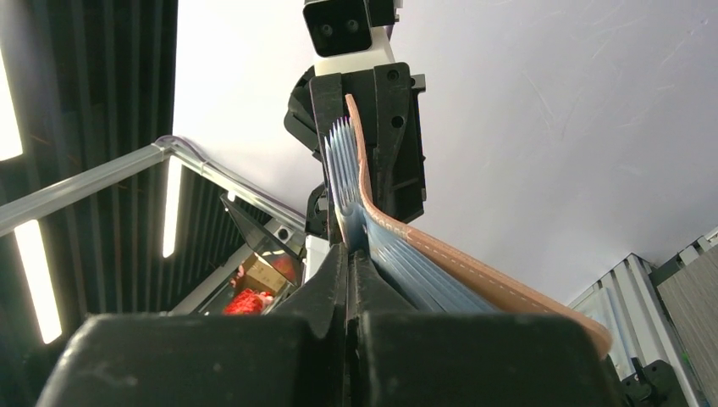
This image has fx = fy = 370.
- From the camera's point of view, is the spot at pixel (328,60) more than 0.11 m away? Answer in JSON.
- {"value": true}
- If I'm looking through this camera, how far away is the spot at pixel (451,205) (m)? Answer in JSON.
- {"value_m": 0.686}
- Which of the spot at pixel (435,87) and the spot at pixel (25,308) is at the front, depth-wise? Answer in JSON.
- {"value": "spot at pixel (435,87)"}
- Less than 6 m from the camera: is that where the spot at pixel (42,371) is? Answer in JSON.
- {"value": true}
- which one is more distant the spot at pixel (456,186) or the spot at pixel (397,79)
Answer in JSON.
- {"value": "spot at pixel (456,186)"}
